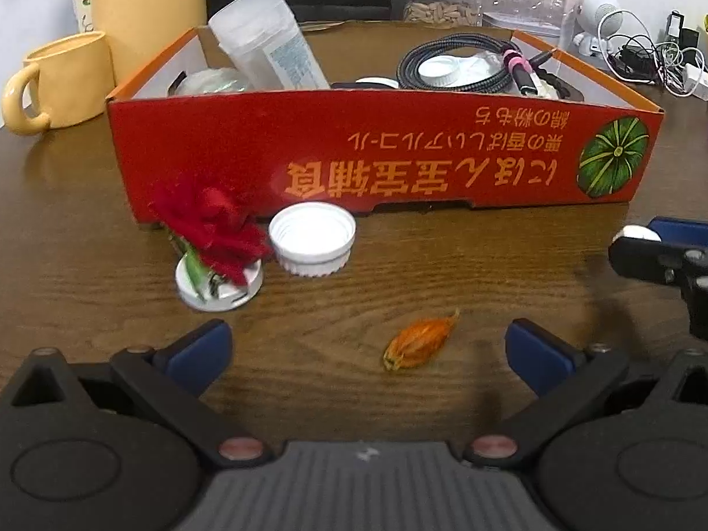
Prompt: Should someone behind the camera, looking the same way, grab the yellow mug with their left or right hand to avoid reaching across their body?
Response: left

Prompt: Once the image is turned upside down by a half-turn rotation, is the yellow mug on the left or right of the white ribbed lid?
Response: right

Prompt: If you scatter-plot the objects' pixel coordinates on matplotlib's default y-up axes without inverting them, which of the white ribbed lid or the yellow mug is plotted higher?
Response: the white ribbed lid

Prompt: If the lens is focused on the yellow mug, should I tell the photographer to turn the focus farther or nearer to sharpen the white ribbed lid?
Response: nearer

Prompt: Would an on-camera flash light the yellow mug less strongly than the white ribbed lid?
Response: yes

